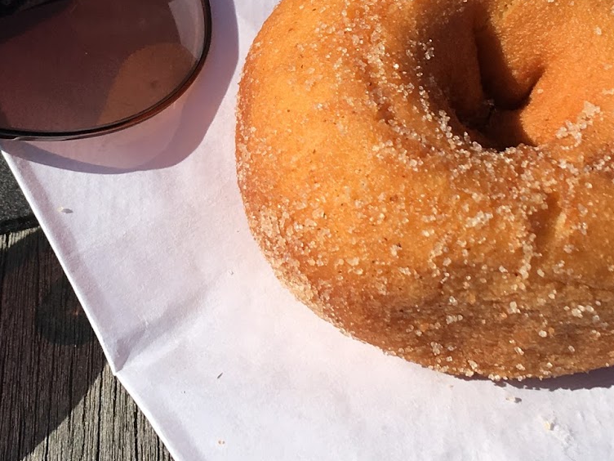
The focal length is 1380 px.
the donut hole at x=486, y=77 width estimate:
21mm
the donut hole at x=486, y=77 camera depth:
196mm
